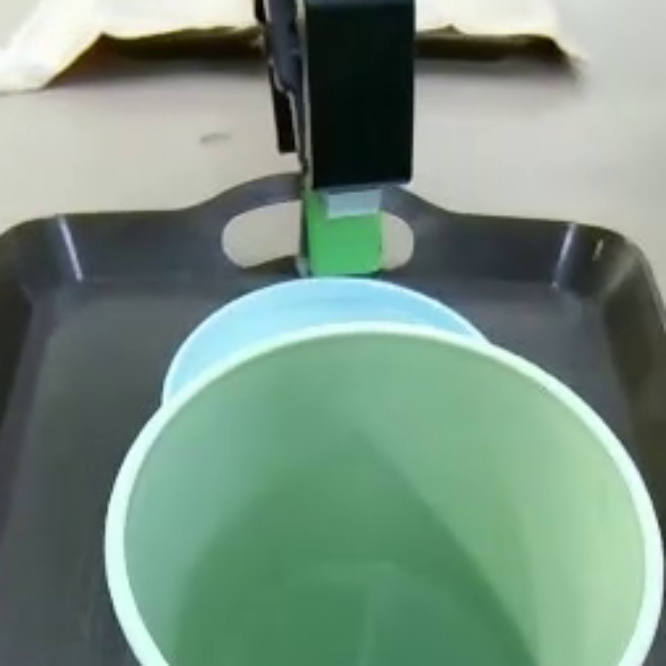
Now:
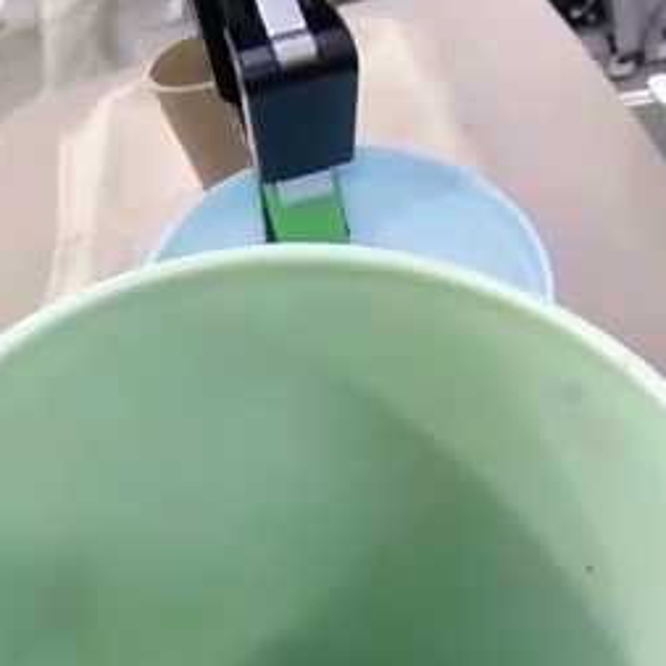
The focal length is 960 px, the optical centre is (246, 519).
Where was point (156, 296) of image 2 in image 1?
moved
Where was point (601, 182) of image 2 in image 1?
[663, 33]
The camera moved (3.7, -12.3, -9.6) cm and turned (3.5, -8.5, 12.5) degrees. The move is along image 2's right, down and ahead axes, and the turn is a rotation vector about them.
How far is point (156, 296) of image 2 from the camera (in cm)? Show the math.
Match in image 1: it moved, so can't triangulate
Estimated depth ≈ 11.4 cm
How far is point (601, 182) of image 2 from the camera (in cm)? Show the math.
Match in image 1: (663, 33)
Lens distortion: too large to triangulate
Estimated depth ≈ 64.2 cm
